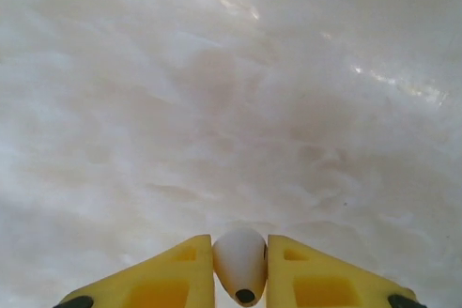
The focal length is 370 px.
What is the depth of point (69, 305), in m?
0.061
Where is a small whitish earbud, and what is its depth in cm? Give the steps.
Position in the image: (239, 266)
Opposite edges: (238, 228), (242, 305)
Size in the image = sqrt((242 - 238)**2 + (305 - 228)**2) = 77 px
Real size ~ 1.6 cm
Depth = focal length * real size / size in the image = 370 * 1.6 / 77 = 7.7 cm
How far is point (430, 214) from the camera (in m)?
0.148
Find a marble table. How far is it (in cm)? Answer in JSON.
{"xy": [236, 57], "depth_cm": 13.6}
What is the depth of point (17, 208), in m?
0.172
